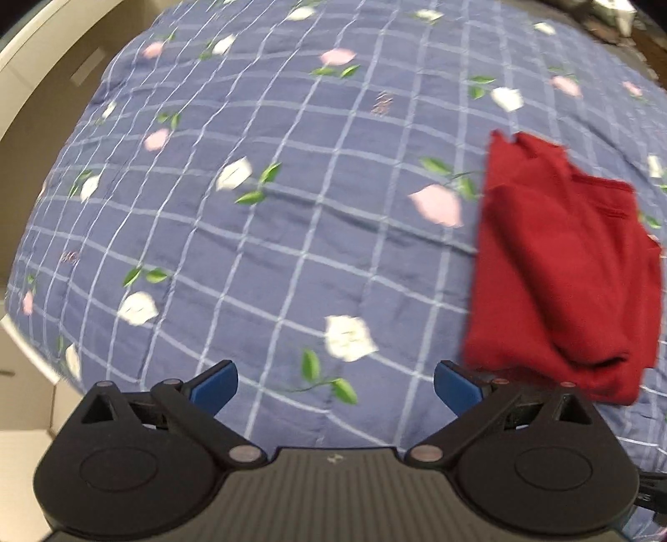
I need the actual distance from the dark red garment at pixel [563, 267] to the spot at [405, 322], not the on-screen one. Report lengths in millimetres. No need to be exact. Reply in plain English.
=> As the crow flies, the dark red garment at pixel [563, 267] to the spot at [405, 322] is 167 mm.
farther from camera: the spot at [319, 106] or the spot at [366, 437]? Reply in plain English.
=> Given the spot at [319, 106] and the spot at [366, 437], the farther one from the lens is the spot at [319, 106].
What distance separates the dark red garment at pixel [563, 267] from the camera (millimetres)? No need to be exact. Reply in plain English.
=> The z-distance from the camera to the dark red garment at pixel [563, 267] is 236 mm.
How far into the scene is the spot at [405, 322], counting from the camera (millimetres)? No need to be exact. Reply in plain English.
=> The estimated depth of the spot at [405, 322] from the camera is 279 mm.
